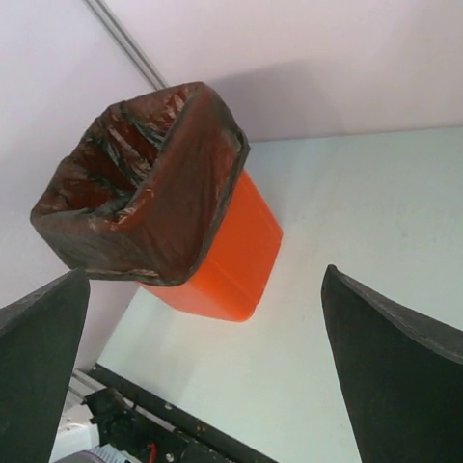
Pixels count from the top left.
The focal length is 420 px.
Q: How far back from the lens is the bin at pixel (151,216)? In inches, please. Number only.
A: 22.8
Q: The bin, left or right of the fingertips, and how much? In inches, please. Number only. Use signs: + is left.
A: +3.0
